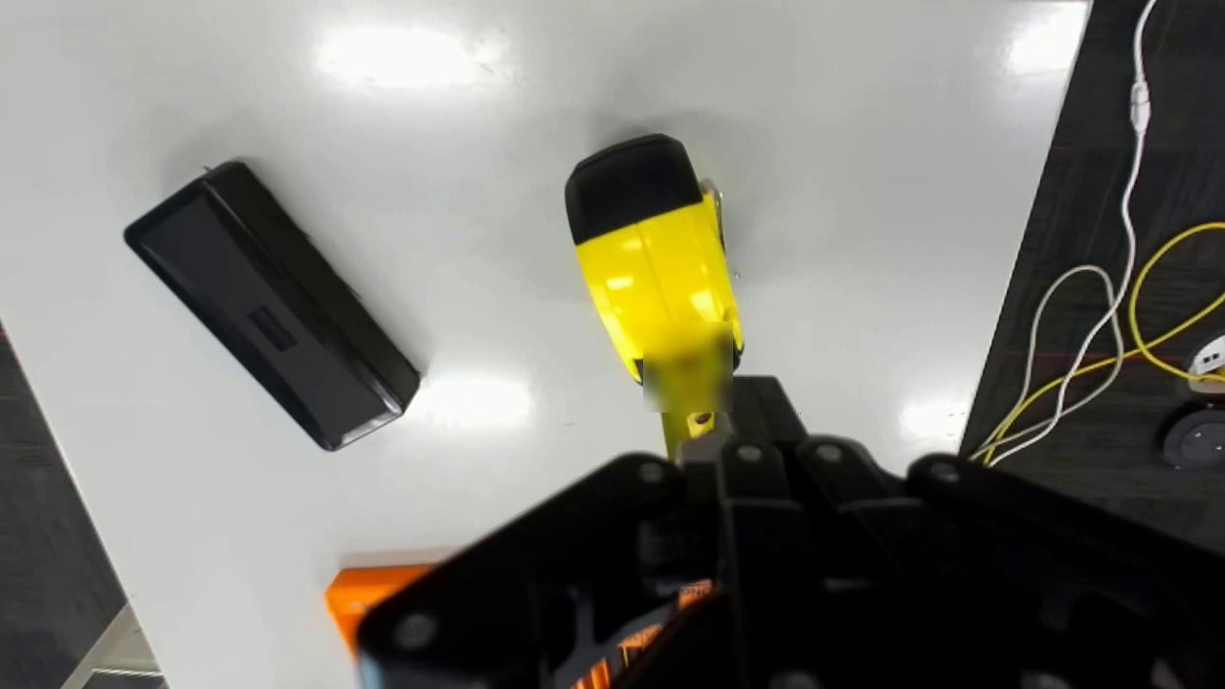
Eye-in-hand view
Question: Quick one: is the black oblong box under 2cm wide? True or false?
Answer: false

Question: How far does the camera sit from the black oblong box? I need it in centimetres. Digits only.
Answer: 28.0

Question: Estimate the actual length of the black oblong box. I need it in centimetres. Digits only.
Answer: 11.8

